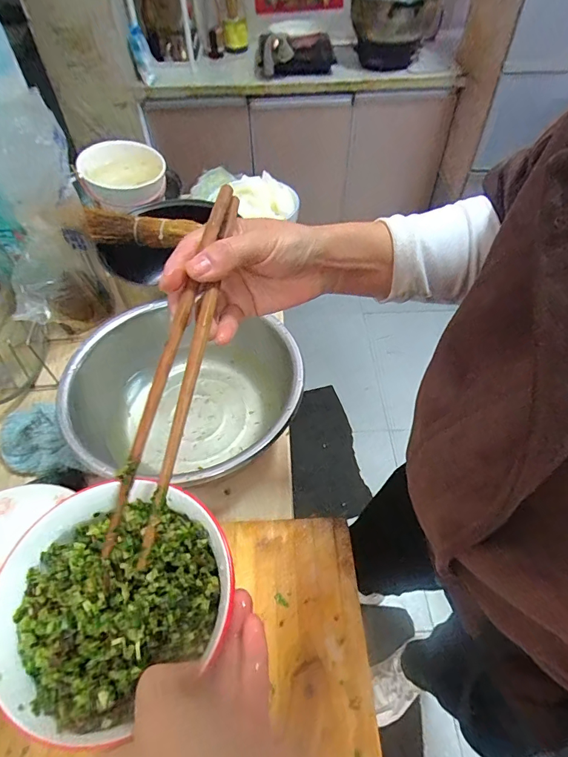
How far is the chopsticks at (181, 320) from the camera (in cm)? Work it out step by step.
Edges: (236, 203), (139, 557)
Physical size ≈ 21.2 cm
Size in pixels = √((236 - 139)² + (557 - 203)²) = 367 px
Focal length ≈ 420 px
Depth = focal length × physical size / size in pixels = 420 × 21.2 / 367 = 24.3 cm
